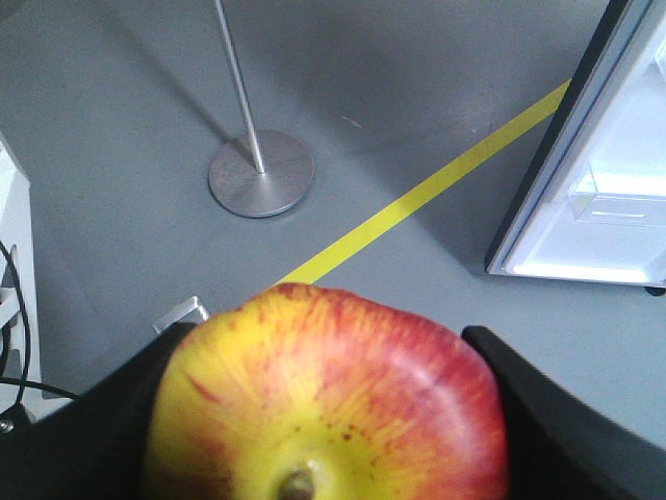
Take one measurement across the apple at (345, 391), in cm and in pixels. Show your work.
Actual size ≈ 6.0 cm
Edges: (157, 391), (497, 391)
Size in the image = 497 − 157 = 340 px
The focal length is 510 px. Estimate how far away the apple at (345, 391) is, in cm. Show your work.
Distance from the camera = focal length × actual size / size in the image = 510 × 6.0 / 340 = 9.0 cm
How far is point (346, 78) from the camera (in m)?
1.562
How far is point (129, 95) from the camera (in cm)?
156.3
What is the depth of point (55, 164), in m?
1.437
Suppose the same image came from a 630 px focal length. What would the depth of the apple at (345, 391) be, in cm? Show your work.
Distance from the camera = focal length × actual size / size in the image = 630 × 6.0 / 340 = 11.1 cm
